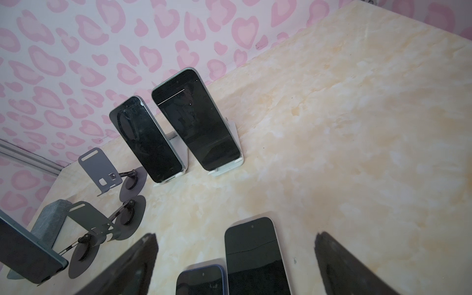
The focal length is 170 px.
How far back from the lens is the white stand near (236, 163), in centimeters? Reply in plain English. Depth: 28.0 cm.
Is the blue phone near (202, 281) located at the right of the gripper, in this picture? Return a boolean. false
What is the vertical displacement of the blue phone near (202, 281) from the gripper axis in the end effector's frame, in centimeters? Reply in plain English. Jog 14.4 cm down.
How far across, left or right, is the white stand near (236, 163) from the jaws, in centimeters? Reply in plain English. Best guess: 0.3 cm right.
How much more forward travel do the fingers need to be level with the blue phone near (202, 281), in centimeters? Reply in plain English. Roughly 5.4 cm.
